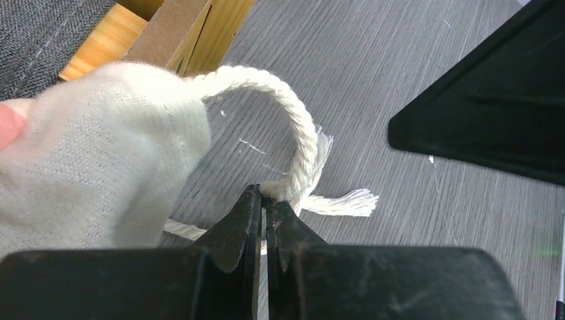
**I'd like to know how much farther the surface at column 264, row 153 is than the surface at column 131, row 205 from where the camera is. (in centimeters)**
around 13.3 centimeters

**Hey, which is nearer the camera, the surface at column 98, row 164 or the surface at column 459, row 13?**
the surface at column 98, row 164

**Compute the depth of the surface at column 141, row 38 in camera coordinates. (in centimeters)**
around 8.1 centimeters

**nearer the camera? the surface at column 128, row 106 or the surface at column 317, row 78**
the surface at column 128, row 106

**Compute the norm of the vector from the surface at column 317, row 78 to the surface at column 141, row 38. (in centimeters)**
around 16.8 centimeters

